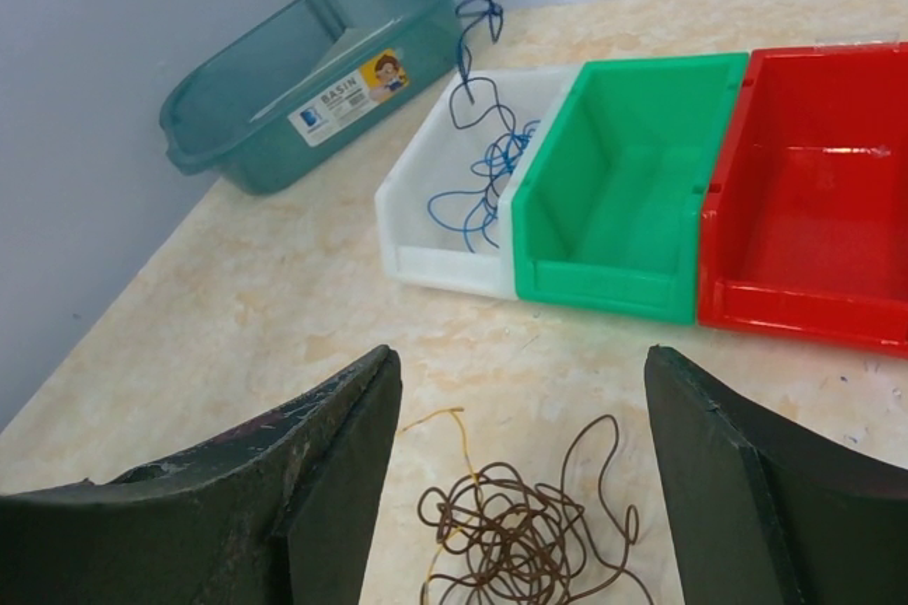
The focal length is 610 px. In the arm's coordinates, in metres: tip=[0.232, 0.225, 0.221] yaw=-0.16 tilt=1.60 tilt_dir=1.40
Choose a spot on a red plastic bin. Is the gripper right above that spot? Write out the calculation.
Red plastic bin: pixel (840, 202)
Where the gripper would land: (684, 583)
Offset right in the image ≈ 0.139 m
Offset up in the image ≈ 0.212 m
Image right, in the arm's axes = (cos(yaw), sin(yaw)) = (cos(-0.16), sin(-0.16)) = (0.987, -0.159)
Image up, in the arm's axes = (-sin(yaw), cos(yaw)) = (0.159, 0.987)
Move = offset right * image right + offset up * image up = 0.139 * (0.987, -0.159) + 0.212 * (0.159, 0.987) = (0.171, 0.187) m
New position = tip + move = (0.232, 0.225) + (0.171, 0.187) = (0.403, 0.412) m
Distance to move = sqrt(0.171^2 + 0.187^2) = 0.253 m
Lined up (within 0.02 m)? 0.253 >= 0.02, so no
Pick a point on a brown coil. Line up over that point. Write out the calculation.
Brown coil: pixel (509, 524)
Where the gripper would land: (684, 583)
Offset right in the image ≈ -0.093 m
Offset up in the image ≈ 0.041 m
Image right, in the arm's axes = (cos(yaw), sin(yaw)) = (cos(-0.16), sin(-0.16)) = (0.987, -0.159)
Image up, in the arm's axes = (-sin(yaw), cos(yaw)) = (0.159, 0.987)
Move = offset right * image right + offset up * image up = -0.093 * (0.987, -0.159) + 0.041 * (0.159, 0.987) = (-0.085, 0.055) m
New position = tip + move = (0.232, 0.225) + (-0.085, 0.055) = (0.147, 0.280) m
Distance to move = sqrt((-0.085)^2 + 0.055^2) = 0.101 m
Lined up before moving (within 0.02 m)? 0.101 >= 0.02, so no
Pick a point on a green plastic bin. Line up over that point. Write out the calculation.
Green plastic bin: pixel (617, 181)
Where the gripper would land: (684, 583)
Offset right in the image ≈ -0.003 m
Offset up in the image ≈ 0.286 m
Image right, in the arm's axes = (cos(yaw), sin(yaw)) = (cos(-0.16), sin(-0.16)) = (0.987, -0.159)
Image up, in the arm's axes = (-sin(yaw), cos(yaw)) = (0.159, 0.987)
Move = offset right * image right + offset up * image up = -0.003 * (0.987, -0.159) + 0.286 * (0.159, 0.987) = (0.043, 0.283) m
New position = tip + move = (0.232, 0.225) + (0.043, 0.283) = (0.275, 0.508) m
Distance to move = sqrt(0.043^2 + 0.283^2) = 0.286 m
Lined up before moving (within 0.02 m)? 0.286 >= 0.02, so no
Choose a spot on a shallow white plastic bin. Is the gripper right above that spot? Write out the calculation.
Shallow white plastic bin: pixel (428, 258)
Where the gripper would land: (684, 583)
Offset right in the image ≈ -0.141 m
Offset up in the image ≈ 0.219 m
Image right, in the arm's axes = (cos(yaw), sin(yaw)) = (cos(-0.16), sin(-0.16)) = (0.987, -0.159)
Image up, in the arm's axes = (-sin(yaw), cos(yaw)) = (0.159, 0.987)
Move = offset right * image right + offset up * image up = -0.141 * (0.987, -0.159) + 0.219 * (0.159, 0.987) = (-0.104, 0.239) m
New position = tip + move = (0.232, 0.225) + (-0.104, 0.239) = (0.128, 0.464) m
Distance to move = sqrt((-0.104)^2 + 0.239^2) = 0.261 m
Lined up (within 0.02 m)? 0.261 >= 0.02, so no
